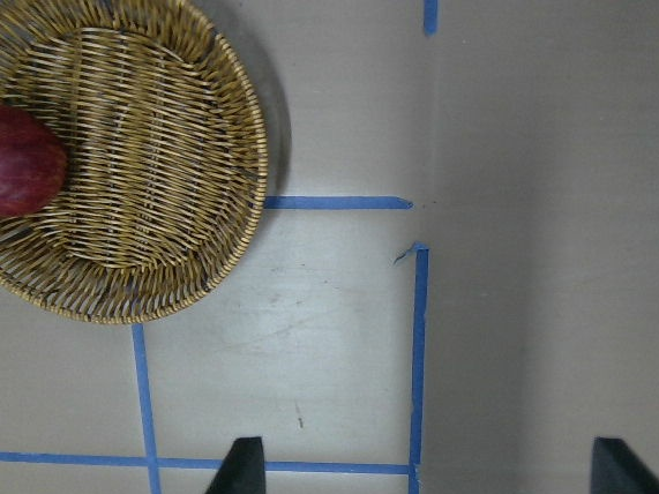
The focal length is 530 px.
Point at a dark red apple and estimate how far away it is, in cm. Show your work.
Position in the image: (31, 152)
Endpoints: (33, 117), (33, 212)
Span in the image = 212 - 117 = 95 px
Actual span ~ 6.8 cm
Depth = focal length * actual span / span in the image = 530 * 6.8 / 95 = 37.9 cm
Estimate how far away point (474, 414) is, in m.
0.457
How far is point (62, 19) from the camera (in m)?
0.374
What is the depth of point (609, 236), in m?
0.416
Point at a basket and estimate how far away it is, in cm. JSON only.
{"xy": [144, 92], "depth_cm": 39.0}
